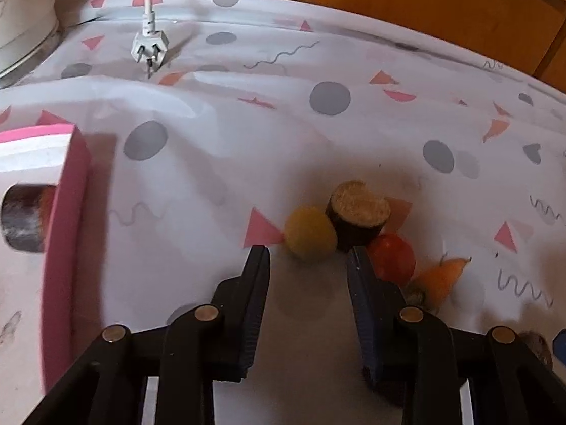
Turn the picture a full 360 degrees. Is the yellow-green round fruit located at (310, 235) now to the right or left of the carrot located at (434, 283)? Left.
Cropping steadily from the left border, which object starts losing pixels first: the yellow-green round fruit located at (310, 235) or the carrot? The yellow-green round fruit.
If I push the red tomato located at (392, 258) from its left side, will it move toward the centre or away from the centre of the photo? Away from the centre.
